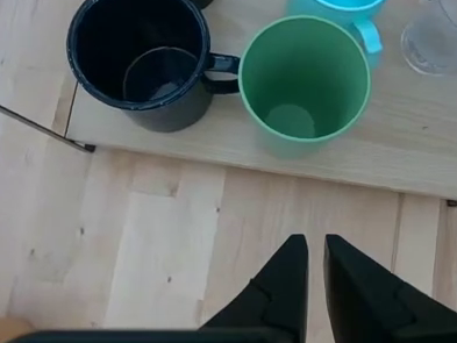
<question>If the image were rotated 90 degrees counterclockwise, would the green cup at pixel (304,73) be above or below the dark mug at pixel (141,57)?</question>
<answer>above</answer>
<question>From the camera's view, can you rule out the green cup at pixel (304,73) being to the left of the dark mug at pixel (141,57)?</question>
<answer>yes</answer>
